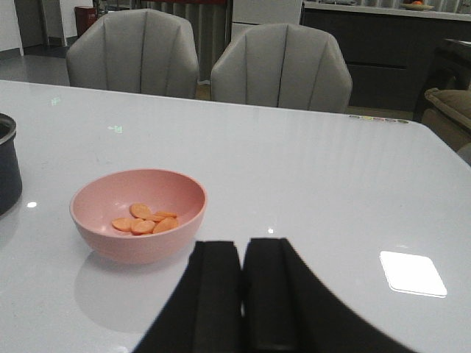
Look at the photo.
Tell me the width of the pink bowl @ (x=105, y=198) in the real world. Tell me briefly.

For the pink bowl @ (x=105, y=198), the width is 0.117 m.

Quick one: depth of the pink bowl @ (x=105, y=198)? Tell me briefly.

The camera sees the pink bowl @ (x=105, y=198) at a depth of 0.396 m.

